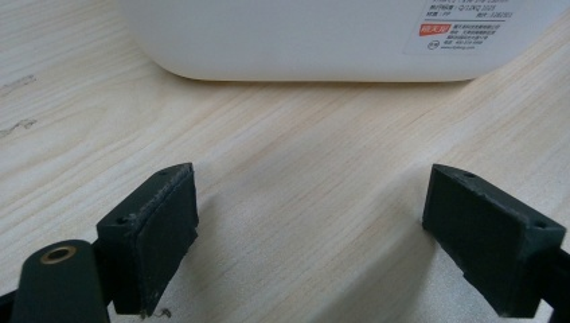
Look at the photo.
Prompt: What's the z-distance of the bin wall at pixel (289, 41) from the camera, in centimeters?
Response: approx. 13.0 cm

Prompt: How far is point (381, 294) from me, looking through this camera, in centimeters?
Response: approx. 11.6 cm

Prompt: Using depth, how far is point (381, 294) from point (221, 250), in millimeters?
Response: approx. 66 mm

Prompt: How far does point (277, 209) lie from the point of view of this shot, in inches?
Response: approx. 5.2 in

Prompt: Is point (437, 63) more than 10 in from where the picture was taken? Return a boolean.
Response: false

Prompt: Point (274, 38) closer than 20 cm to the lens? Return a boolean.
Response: true

